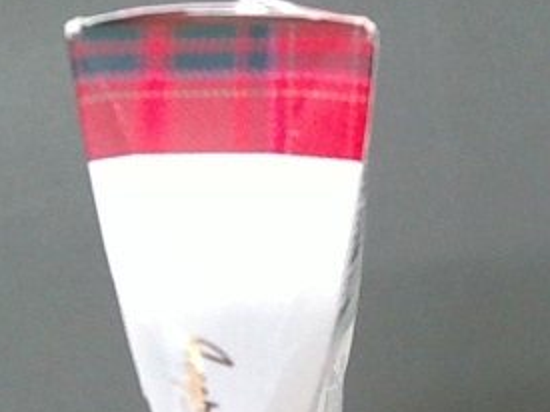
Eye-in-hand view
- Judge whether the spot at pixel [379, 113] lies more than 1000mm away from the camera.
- no
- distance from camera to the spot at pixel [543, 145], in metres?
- 0.542m.
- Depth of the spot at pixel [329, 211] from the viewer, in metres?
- Approximately 0.116m.
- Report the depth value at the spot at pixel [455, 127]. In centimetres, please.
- That's 54.6cm.
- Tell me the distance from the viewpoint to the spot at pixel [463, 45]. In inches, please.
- It's about 21.5in away.
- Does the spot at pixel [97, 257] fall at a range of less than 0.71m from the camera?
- yes
